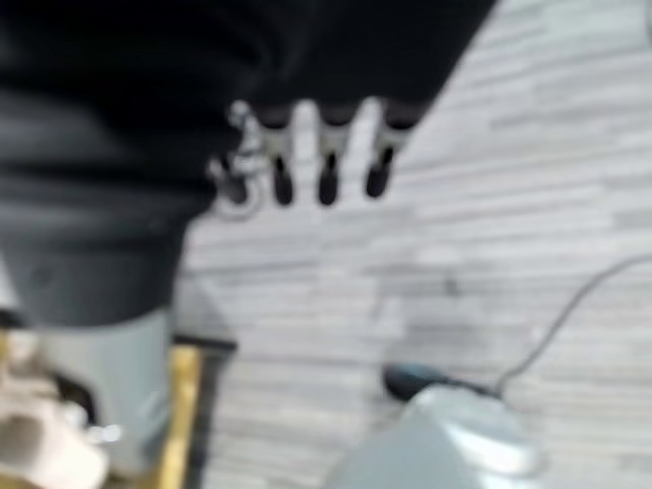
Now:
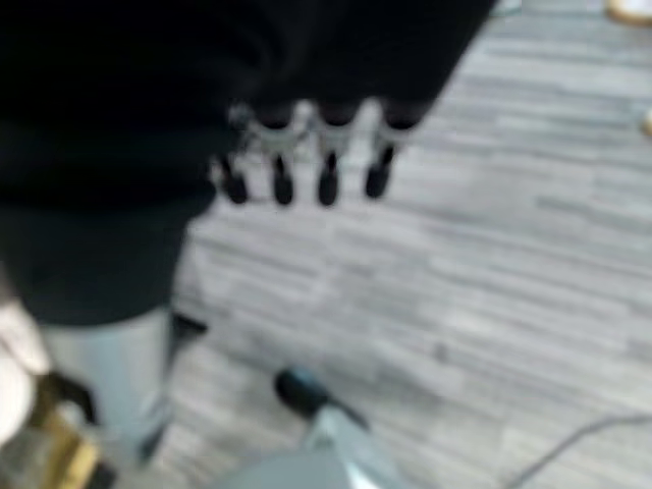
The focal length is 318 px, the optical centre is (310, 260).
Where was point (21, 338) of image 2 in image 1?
hidden
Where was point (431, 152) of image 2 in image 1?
hidden
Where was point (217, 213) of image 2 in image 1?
[211, 242]
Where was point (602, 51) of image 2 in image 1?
out of view
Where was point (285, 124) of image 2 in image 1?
on the gripper
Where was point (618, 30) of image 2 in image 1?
out of view
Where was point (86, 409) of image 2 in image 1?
on the gripper
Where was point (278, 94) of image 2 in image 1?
on the gripper
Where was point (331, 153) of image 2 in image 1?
on the gripper
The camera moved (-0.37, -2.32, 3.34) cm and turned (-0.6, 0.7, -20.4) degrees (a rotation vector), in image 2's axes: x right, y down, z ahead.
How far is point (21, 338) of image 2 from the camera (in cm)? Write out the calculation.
In image 1: hidden, so can't triangulate
Depth by eye ≈ 30.0 cm
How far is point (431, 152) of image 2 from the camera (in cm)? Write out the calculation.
In image 1: hidden, so can't triangulate
Depth by eye ≈ 57.6 cm
